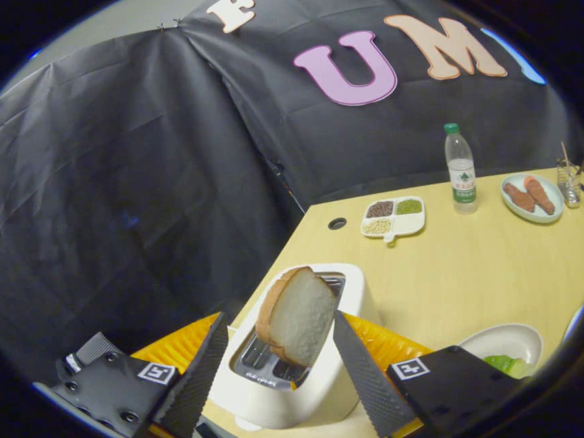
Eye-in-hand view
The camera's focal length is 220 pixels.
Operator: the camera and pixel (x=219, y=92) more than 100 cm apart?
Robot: no
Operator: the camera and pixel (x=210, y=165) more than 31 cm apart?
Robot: yes
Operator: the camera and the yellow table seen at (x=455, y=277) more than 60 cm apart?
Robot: no
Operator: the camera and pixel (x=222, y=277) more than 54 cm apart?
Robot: yes
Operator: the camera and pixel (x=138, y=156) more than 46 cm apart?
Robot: yes
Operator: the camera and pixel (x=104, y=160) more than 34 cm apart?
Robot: yes
